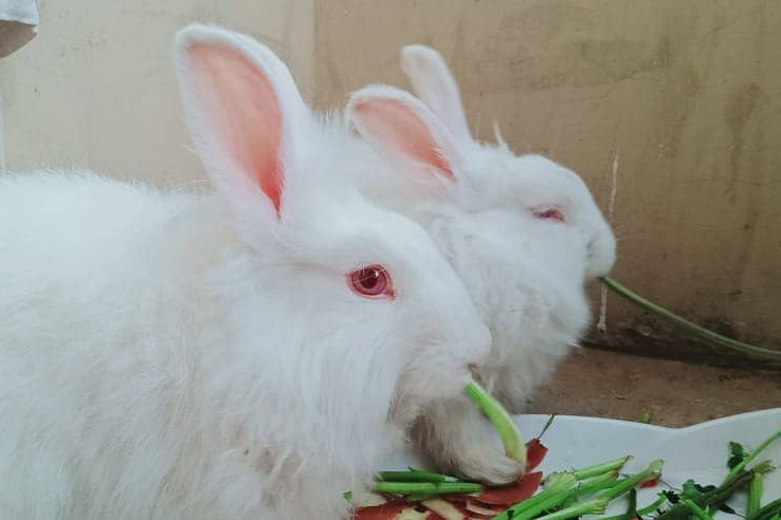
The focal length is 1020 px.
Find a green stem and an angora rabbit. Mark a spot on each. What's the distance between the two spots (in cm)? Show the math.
Green stem: pixel (700, 329), depth ≈ 60.5 cm
Angora rabbit: pixel (486, 246), depth ≈ 49.8 cm
Offset in the image plane ≈ 15.2 cm
Depth offset = 60.5 - 49.8 = 10.7 cm
Total distance = sqrt(offset in the image plane^2 + depth offset^2) = sqrt(15.2^2 + 10.7^2) = 18.6 cm
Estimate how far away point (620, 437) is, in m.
0.495
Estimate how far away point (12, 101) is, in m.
0.537
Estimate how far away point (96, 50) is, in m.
0.578
